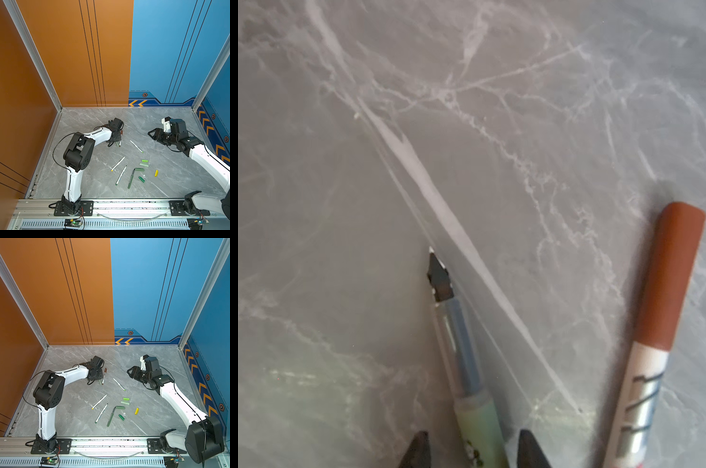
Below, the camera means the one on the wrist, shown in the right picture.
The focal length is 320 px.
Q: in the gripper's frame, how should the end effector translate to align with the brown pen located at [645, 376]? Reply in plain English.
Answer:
About 5.1 cm to the right and 1.7 cm up.
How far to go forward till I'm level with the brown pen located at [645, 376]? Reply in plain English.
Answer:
Roughly 1.0 cm.
